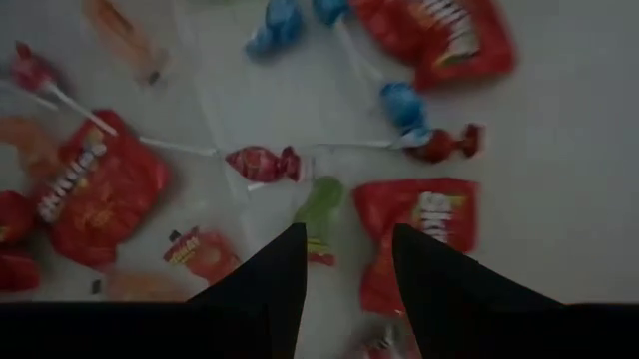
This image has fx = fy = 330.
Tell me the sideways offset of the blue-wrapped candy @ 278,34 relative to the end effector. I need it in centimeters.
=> left by 3.6 centimeters
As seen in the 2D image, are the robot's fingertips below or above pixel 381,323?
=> above
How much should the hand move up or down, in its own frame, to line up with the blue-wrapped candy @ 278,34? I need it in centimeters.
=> up by 6.9 centimeters
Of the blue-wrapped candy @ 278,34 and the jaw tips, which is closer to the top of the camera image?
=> the blue-wrapped candy @ 278,34
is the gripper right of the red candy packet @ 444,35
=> no
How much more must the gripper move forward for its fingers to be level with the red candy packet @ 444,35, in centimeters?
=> approximately 9.0 centimeters
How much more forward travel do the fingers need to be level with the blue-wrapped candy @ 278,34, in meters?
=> approximately 0.106 meters
